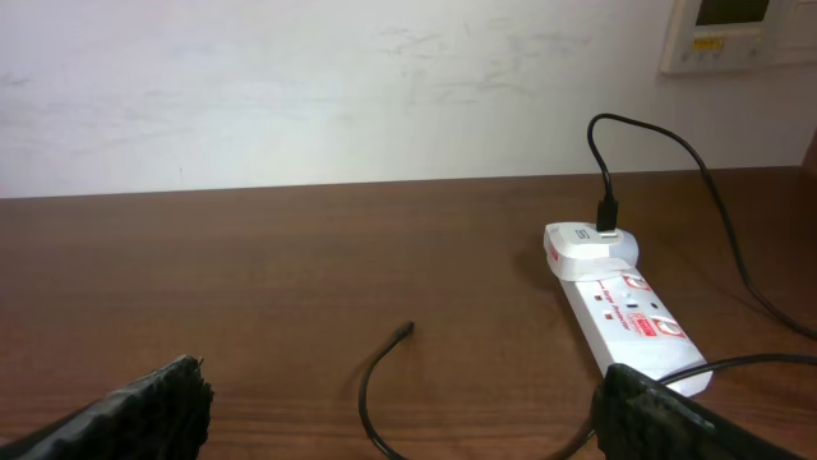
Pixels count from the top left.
Calling sorted(objects, key=lambda o: o.y) on pixel coordinates with y pointing down, which is first, the black plug at column 607, row 214 or the power strip at column 627, row 307? Return JSON. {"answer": "the black plug"}
To crop the black plug at column 607, row 214 out of the photo while keeping the power strip at column 627, row 307, which edge should you trim from: bottom or top? Return JSON. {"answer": "top"}
